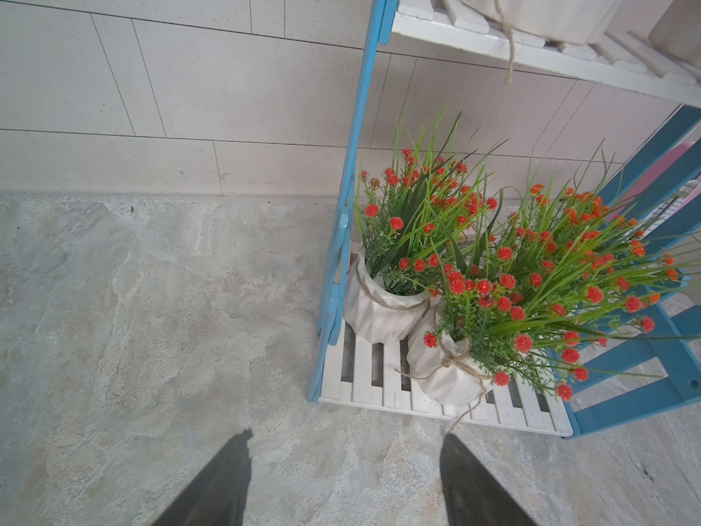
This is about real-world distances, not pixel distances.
Measure the spot at pixel <337, 68> to the spot at pixel <123, 441>, straight line.
=> Approximately 44.1 centimeters.
If I'm looking through this camera, how far away is the spot at pixel <337, 68>?
=> The camera is 38.6 centimeters from the spot at pixel <337, 68>.
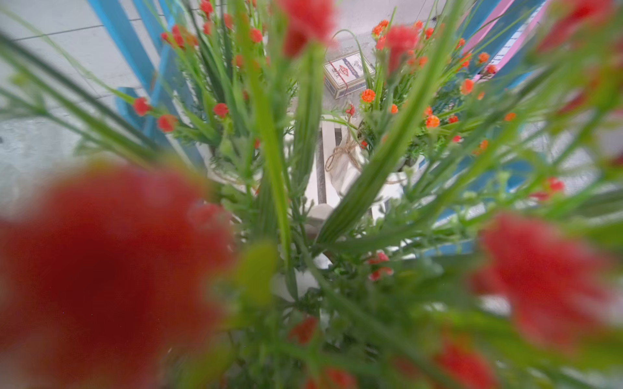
Measure the spot at pixel <330, 173> to the spot at pixel <385, 325>, straight line.
=> Approximately 22.8 centimeters.
If I'm looking through this camera, how far away is the spot at pixel <224, 367>?
=> The camera is 9.4 centimeters from the spot at pixel <224, 367>.
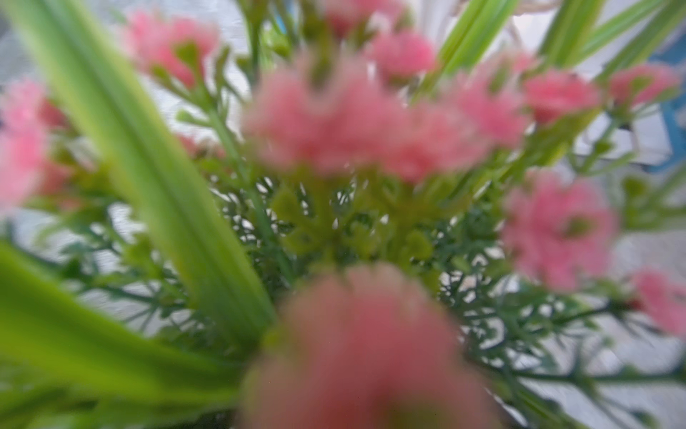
Measure the spot at pixel <225, 390> to the spot at pixel <187, 391>, straight line.
=> Approximately 1.1 centimeters.
If I'm looking through this camera, how far away is the spot at pixel <451, 397>?
=> The camera is 5.5 centimeters from the spot at pixel <451, 397>.
